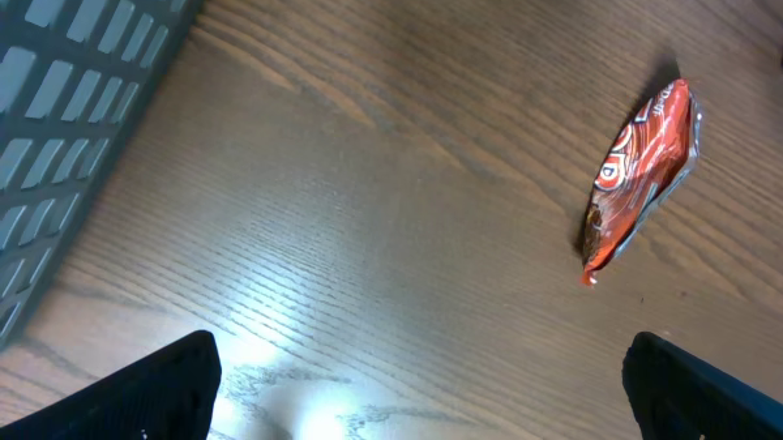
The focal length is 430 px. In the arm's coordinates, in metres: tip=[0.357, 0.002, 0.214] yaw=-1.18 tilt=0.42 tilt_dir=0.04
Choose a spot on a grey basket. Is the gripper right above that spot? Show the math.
Grey basket: at (94, 22)
Where the gripper would land: (374, 231)
Offset right in the image ≈ -0.125 m
Offset up in the image ≈ 0.107 m
Image right, in the arm's axes = (cos(yaw), sin(yaw)) = (cos(-1.18), sin(-1.18)) = (0.381, -0.925)
Image up, in the arm's axes = (-sin(yaw), cos(yaw)) = (0.925, 0.381)
Move = offset right × image right + offset up × image up = -0.125 × (0.381, -0.925) + 0.107 × (0.925, 0.381) = (0.051, 0.156) m
New position = tip + move = (0.357, 0.002) + (0.051, 0.156) = (0.408, 0.158) m
Distance to move = √(0.051² + 0.156²) = 0.164 m
Lined up (within 0.02 m)? 0.164 ≥ 0.02, so no
